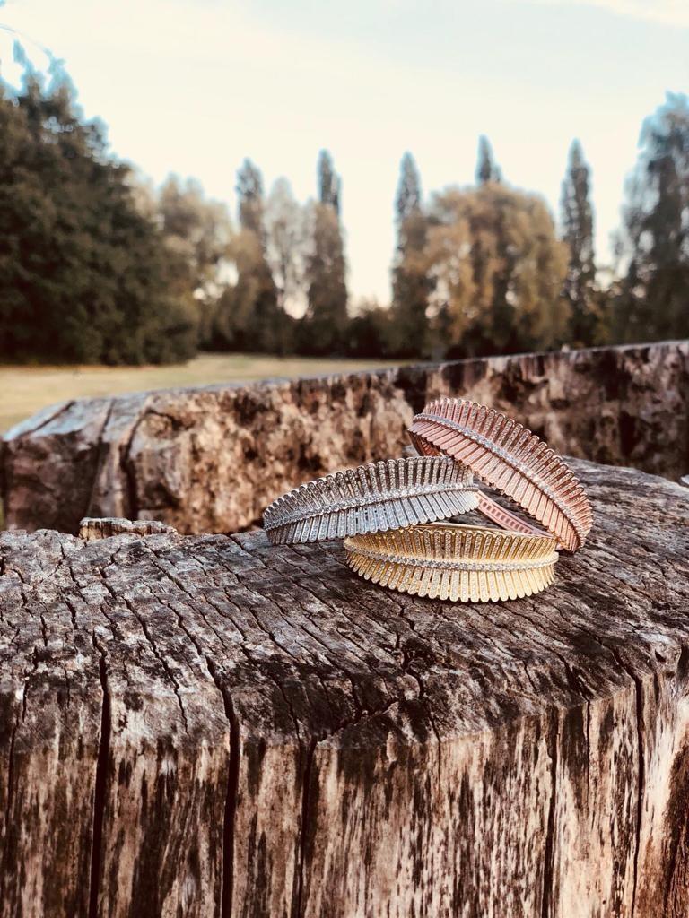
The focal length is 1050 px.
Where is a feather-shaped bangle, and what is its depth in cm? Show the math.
Location: (373, 500)
Endpoints: (265, 521), (472, 480)
Size in the image = √((472 - 265)² + (521 - 480)²) = 211 px
True size ≈ 6.3 cm
Distance = focal length × true size / size in the image = 1050 × 6.3 / 211 = 31.4 cm
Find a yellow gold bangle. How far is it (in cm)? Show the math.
Location: (455, 561)
Endpoints: (346, 556), (553, 567)
Size in the image = √((553 - 346)² + (567 - 556)²) = 207 px
True size ≈ 6.0 cm
Distance = focal length × true size / size in the image = 1050 × 6.0 / 207 = 30.4 cm
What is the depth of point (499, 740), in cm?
25.4
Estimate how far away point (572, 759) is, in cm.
26.5
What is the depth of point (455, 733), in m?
0.25
